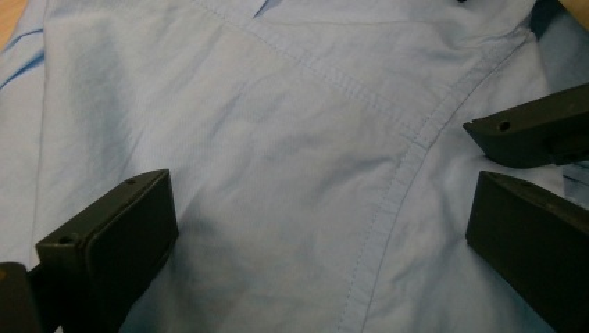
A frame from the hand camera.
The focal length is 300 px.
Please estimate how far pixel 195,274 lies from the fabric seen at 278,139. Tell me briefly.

Straight-line distance, pixel 195,274 to the fabric seen at 278,139: 5.3 cm.

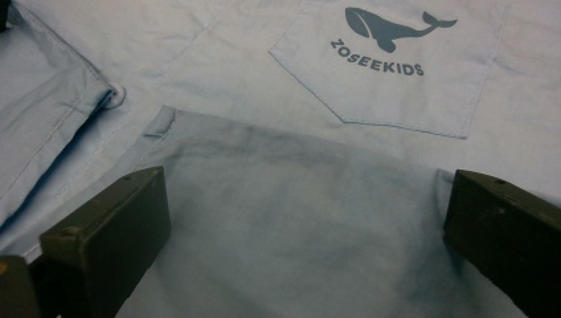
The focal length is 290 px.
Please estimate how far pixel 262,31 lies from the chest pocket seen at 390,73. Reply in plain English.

Straight-line distance, pixel 262,31 to the chest pocket seen at 390,73: 6.0 cm.

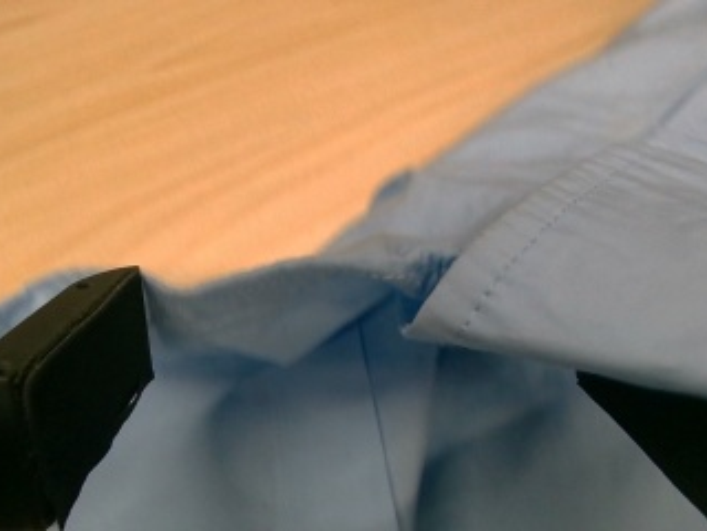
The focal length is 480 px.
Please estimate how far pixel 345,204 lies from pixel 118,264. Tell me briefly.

Straight-line distance, pixel 345,204 to pixel 118,264: 6.9 cm.

